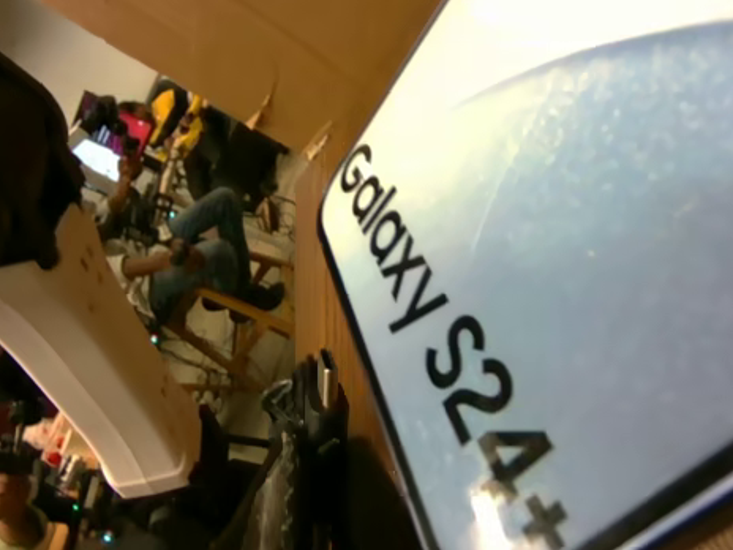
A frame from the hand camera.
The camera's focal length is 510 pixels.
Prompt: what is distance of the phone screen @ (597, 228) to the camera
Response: 0.047 metres.

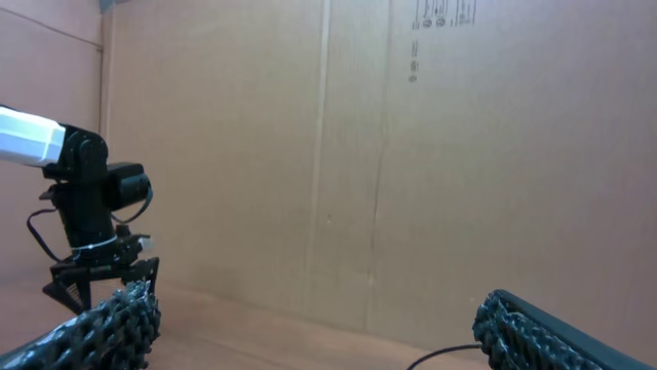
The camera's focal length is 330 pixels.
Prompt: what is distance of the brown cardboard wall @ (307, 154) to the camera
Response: 0.732 metres.

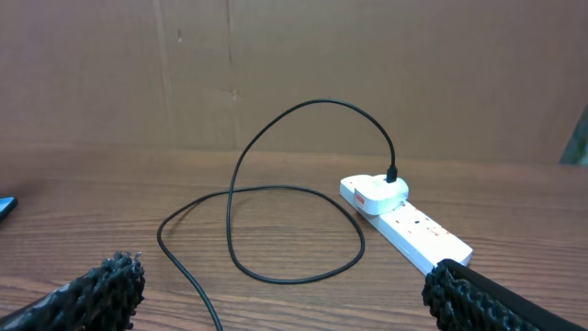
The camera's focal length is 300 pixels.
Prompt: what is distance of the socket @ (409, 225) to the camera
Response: 0.367 metres.

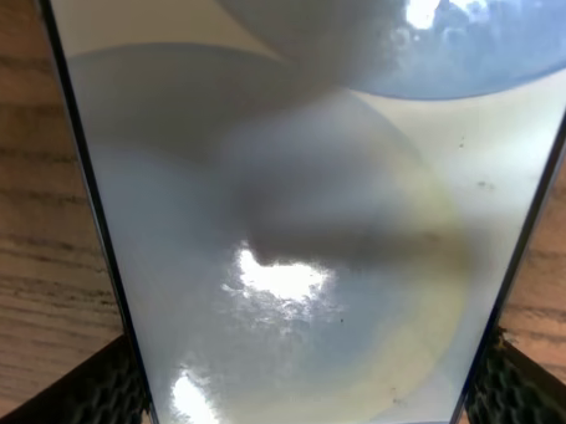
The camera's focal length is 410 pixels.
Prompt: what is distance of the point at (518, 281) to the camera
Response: 0.085 metres.

